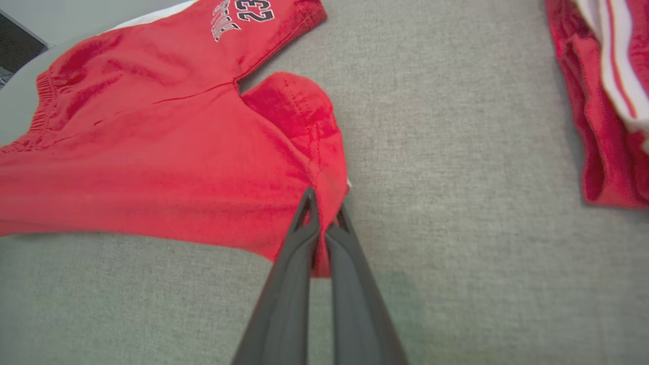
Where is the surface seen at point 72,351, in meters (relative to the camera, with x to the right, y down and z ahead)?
(-0.165, 0.114, 0.151)

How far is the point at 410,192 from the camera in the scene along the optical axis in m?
0.13

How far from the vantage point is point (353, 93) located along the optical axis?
0.16m

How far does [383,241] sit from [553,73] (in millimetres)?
131

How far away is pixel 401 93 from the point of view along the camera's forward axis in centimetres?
14.9

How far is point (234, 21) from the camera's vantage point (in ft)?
0.68

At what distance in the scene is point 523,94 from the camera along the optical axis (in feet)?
0.43

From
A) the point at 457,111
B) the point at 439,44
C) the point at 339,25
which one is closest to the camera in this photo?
the point at 457,111

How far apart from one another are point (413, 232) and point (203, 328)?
12.2cm

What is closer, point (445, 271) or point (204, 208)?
point (445, 271)

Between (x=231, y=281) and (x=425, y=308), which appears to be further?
(x=231, y=281)

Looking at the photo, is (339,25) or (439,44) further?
(339,25)

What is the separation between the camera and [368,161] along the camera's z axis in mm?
137

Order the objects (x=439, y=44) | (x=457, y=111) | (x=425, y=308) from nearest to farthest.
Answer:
(x=425, y=308) < (x=457, y=111) < (x=439, y=44)

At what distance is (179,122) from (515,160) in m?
0.21

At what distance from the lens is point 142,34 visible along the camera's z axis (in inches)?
9.35

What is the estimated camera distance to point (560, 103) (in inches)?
4.84

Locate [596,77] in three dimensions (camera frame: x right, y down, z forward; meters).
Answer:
(0.127, -0.047, 0.108)

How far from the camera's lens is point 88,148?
198 millimetres

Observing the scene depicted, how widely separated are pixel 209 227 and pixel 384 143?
0.12 m

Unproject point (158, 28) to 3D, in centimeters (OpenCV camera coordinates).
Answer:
(-16.3, -14.9, 23.9)

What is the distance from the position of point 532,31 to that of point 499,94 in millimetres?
54

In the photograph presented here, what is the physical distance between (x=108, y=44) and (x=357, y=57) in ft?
0.86
